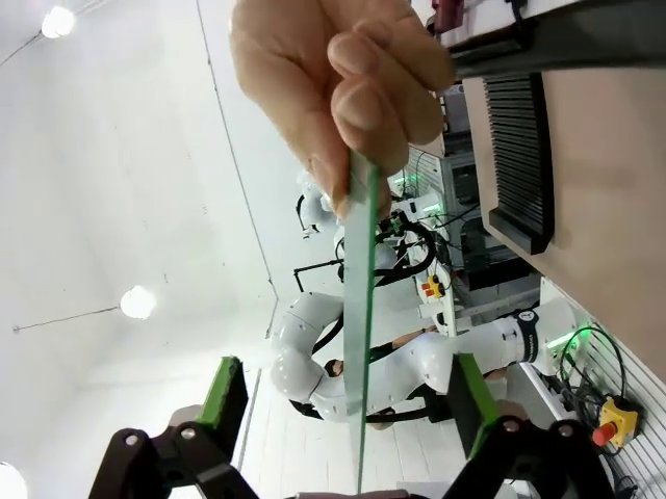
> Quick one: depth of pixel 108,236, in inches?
The depth is 197.2 inches.
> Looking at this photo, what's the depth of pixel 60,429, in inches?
136.5 inches, roughly.
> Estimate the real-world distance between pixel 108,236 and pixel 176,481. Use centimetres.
Roughly 599.8 centimetres in a straight line.
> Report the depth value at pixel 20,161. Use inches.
Roughly 150.4 inches from the viewpoint.
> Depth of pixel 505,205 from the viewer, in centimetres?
Approximately 67.9 centimetres.
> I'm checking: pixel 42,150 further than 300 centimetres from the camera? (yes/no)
yes
